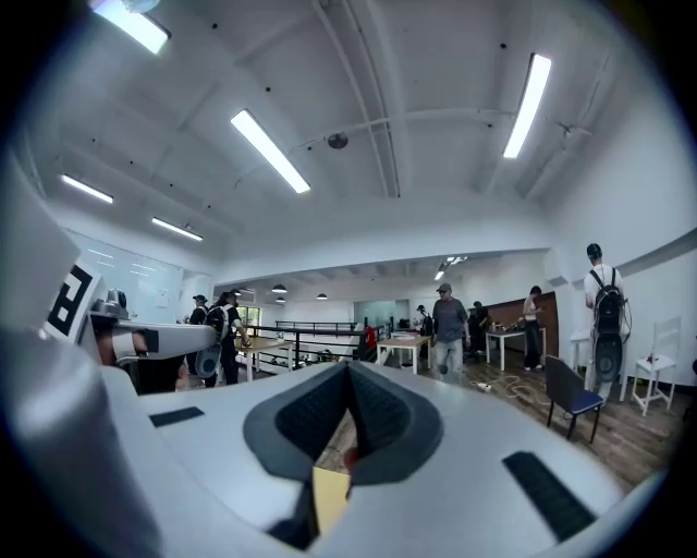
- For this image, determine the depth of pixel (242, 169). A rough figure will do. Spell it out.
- Two hundred thirty-eight centimetres.
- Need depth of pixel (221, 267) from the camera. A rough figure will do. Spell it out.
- Four hundred forty-seven centimetres.
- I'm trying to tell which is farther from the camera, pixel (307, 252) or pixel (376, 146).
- Pixel (307, 252).
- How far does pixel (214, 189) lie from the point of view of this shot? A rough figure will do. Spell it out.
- Two hundred sixty-nine centimetres.
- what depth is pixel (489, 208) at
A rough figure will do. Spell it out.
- Two hundred thirty-eight centimetres.
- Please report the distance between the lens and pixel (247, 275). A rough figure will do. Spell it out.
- Three hundred ninety centimetres.
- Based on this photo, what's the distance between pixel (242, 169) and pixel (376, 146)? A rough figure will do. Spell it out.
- Two hundred forty-three centimetres.
